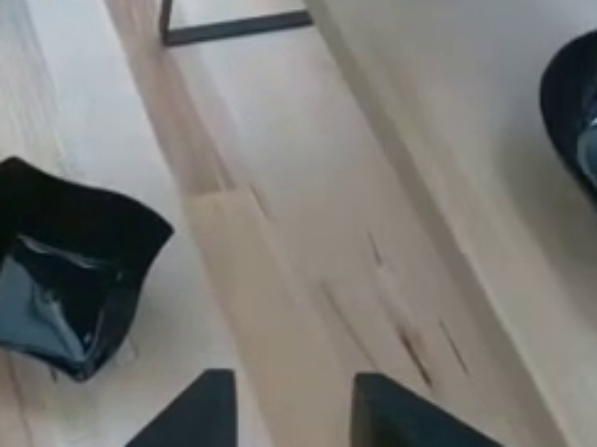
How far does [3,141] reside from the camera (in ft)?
1.296

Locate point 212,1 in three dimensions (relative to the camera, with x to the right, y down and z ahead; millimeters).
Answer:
(-53, -133, 483)

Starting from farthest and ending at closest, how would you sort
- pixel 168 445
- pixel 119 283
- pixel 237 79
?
pixel 237 79 > pixel 119 283 > pixel 168 445

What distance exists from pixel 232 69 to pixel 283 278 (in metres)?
0.137

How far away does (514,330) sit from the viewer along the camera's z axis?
0.220m

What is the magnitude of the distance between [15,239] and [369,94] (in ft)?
0.606

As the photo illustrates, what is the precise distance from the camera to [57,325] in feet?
1.124

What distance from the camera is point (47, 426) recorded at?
1.051 ft

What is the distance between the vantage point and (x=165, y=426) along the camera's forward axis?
0.084 m

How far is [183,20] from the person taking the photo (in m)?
0.469

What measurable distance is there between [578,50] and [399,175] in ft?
0.210

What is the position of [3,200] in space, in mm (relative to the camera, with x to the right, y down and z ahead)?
(-132, -10, 346)

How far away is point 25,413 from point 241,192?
155 mm

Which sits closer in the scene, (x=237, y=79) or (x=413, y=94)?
(x=413, y=94)

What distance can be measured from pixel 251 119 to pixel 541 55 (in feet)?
0.615

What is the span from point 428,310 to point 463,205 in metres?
0.162

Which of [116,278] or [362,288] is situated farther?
[362,288]

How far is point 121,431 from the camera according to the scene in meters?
0.326

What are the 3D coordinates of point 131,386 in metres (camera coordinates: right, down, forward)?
(-0.073, 0.071, 0.338)

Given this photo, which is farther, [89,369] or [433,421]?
[89,369]

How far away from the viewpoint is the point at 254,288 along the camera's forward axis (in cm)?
38.0

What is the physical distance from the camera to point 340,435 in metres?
0.348

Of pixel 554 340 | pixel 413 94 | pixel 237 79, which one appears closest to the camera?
pixel 554 340
